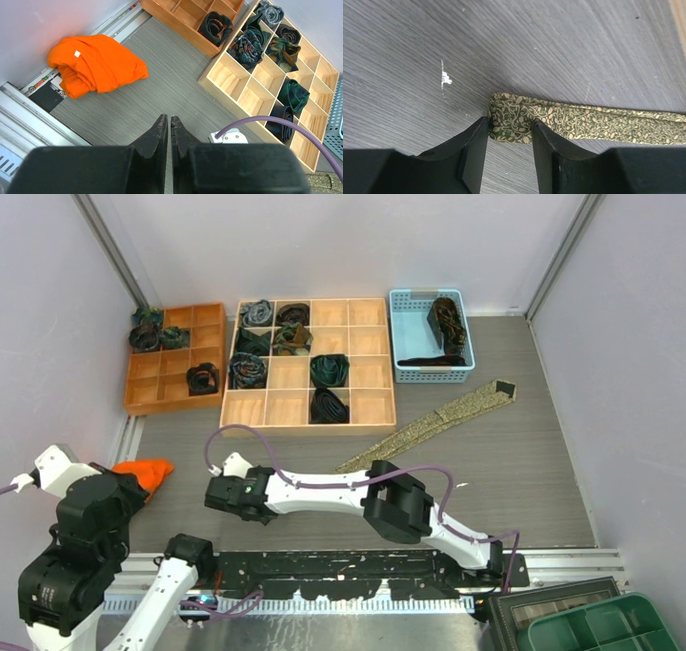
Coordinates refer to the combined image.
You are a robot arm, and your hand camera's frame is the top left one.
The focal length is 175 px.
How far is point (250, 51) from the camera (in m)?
0.516
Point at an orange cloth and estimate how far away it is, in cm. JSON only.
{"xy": [94, 62], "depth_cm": 35.3}
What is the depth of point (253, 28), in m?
0.559
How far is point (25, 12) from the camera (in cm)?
26.7
